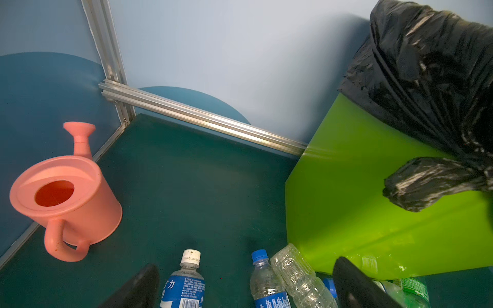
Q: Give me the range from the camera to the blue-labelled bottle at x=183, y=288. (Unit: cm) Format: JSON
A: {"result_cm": 25.0}
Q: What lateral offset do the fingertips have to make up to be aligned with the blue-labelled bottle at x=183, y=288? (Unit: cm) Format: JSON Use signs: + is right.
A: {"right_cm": -8.5}
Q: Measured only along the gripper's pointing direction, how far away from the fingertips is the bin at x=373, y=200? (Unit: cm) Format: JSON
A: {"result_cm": 9.5}
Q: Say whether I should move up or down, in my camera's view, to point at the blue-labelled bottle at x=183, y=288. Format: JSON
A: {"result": "down"}
